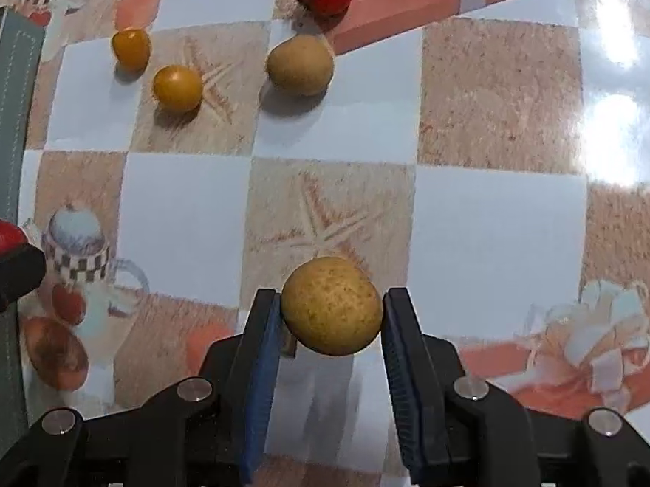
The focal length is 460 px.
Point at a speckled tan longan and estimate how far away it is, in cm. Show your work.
Location: (331, 305)
Opposite edges: (281, 306), (381, 306)
Size in pixels = 381 − 281 = 100 px
Actual size ≈ 2.6 cm
Distance = focal length × actual size / size in pixels = 460 × 2.6 / 100 = 12.0 cm
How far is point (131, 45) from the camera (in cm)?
19.3
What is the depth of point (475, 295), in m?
0.160
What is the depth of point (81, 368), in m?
0.197
